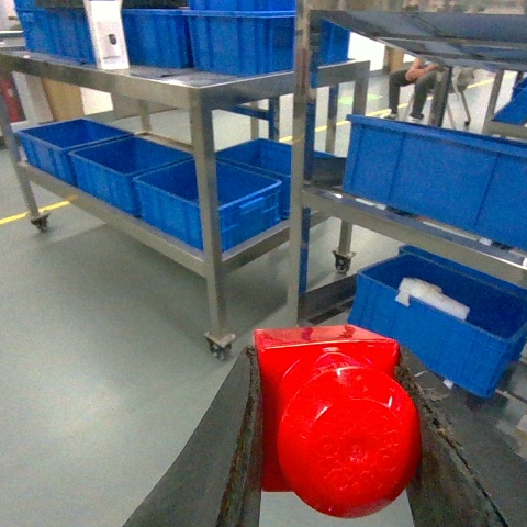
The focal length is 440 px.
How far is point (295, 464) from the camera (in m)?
0.073
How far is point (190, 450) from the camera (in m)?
0.069
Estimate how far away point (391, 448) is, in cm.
7.4
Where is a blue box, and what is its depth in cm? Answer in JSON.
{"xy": [471, 351], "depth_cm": 106.4}
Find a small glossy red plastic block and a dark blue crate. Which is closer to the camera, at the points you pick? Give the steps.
Small glossy red plastic block: at (342, 422), depth ≈ 7.2 cm
Dark blue crate: at (178, 209), depth ≈ 140.4 cm
Compare the depths: 7.2 < 140.4
Answer: small glossy red plastic block
